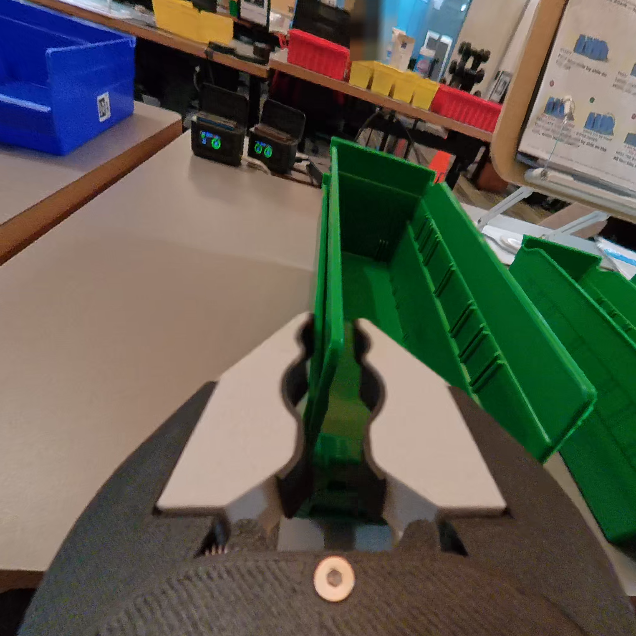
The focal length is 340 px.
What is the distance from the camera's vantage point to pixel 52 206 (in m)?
0.378

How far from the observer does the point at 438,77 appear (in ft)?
9.301

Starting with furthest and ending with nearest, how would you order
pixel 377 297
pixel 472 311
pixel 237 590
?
1. pixel 377 297
2. pixel 472 311
3. pixel 237 590

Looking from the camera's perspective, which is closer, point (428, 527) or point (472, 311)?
point (428, 527)

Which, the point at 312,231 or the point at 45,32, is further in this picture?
the point at 45,32

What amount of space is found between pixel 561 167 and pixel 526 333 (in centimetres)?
45.2

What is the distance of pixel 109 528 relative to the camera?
5.9 centimetres

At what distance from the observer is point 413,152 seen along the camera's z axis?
13.935 feet

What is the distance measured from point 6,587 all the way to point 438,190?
1.256ft

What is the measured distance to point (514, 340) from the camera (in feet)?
0.527

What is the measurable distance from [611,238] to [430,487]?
10.311 ft

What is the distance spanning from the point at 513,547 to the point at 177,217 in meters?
0.442

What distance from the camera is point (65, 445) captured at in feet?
0.628

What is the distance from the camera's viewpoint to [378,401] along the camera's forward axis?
0.311 feet

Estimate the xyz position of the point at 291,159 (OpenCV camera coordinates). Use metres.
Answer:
(-0.042, -0.270, 0.616)

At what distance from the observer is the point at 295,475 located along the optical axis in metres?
0.069

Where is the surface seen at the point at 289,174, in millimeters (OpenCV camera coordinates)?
(-47, -252, 631)

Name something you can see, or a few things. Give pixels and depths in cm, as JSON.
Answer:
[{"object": "table", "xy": [113, 296], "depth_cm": 29.2}]
